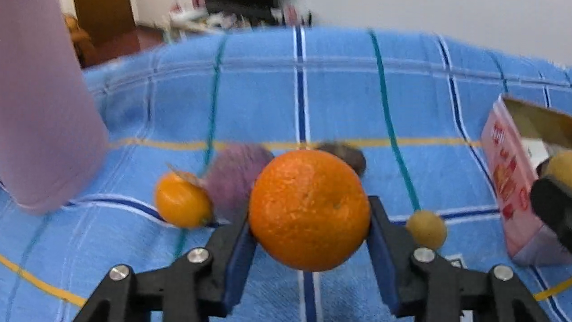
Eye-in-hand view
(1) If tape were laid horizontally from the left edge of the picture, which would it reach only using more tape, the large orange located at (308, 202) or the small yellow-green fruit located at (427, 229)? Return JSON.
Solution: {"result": "the small yellow-green fruit"}
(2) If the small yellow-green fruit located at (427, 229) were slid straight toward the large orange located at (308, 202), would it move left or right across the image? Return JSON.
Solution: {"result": "left"}
